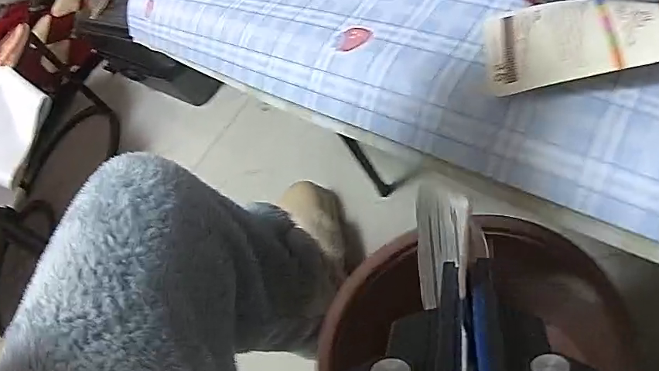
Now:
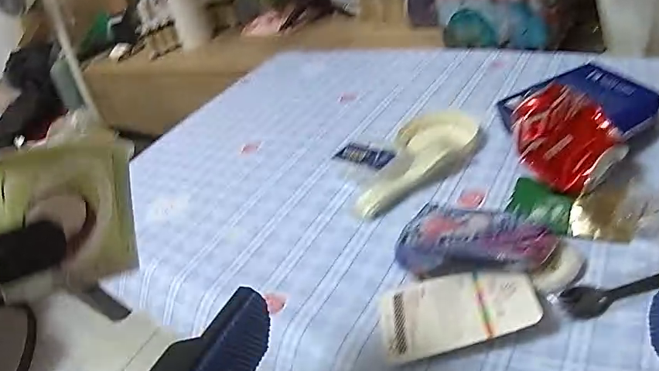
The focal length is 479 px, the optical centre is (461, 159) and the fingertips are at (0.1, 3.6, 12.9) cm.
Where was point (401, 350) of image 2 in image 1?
[509, 79]
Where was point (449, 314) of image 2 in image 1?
[569, 40]
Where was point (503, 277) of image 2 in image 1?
[633, 4]
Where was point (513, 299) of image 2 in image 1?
[646, 28]
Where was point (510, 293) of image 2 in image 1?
[643, 22]
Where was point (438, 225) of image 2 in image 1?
out of view
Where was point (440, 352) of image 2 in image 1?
[556, 83]
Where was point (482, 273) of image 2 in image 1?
out of view
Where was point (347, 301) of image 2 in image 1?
[445, 28]
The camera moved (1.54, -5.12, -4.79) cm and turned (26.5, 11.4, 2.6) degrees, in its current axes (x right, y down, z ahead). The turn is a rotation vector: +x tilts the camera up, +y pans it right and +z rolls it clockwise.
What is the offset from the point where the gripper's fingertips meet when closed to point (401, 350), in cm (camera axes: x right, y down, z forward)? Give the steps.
Same point in image 1: (509, 79)
Lens distortion: too large to triangulate
Depth by eye ≈ 30.5 cm
Right of the camera ≈ -4.1 cm
Down from the camera ≈ 13.0 cm
From the fingertips = (right, down, depth) − fingertips = (-4.1, 13.0, 30.5) − (0.1, 3.6, 12.9) = (-4.2, 9.4, 17.6) cm
Between the fingers? no
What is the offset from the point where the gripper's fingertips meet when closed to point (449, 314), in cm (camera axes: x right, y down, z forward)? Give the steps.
Same point in image 1: (569, 40)
Lens distortion: too large to triangulate
Depth by eye ≈ 31.9 cm
Right of the camera ≈ -0.8 cm
Down from the camera ≈ 10.7 cm
From the fingertips = (right, down, depth) − fingertips = (-0.8, 10.7, 31.9) − (0.1, 3.6, 12.9) = (-0.9, 7.1, 19.0) cm
Between the fingers? no
